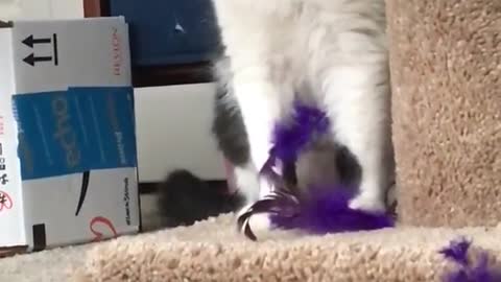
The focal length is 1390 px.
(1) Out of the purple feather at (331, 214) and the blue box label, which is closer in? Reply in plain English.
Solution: The purple feather is nearer.
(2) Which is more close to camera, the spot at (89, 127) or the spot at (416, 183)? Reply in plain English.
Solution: It looks like the spot at (416, 183) is nearer.
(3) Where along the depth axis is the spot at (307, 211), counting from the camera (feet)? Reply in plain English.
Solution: 3.9 feet or so.
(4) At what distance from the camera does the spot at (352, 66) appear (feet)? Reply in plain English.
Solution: 4.3 feet or so.
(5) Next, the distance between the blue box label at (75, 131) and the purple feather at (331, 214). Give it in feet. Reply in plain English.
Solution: It's about 1.5 feet.
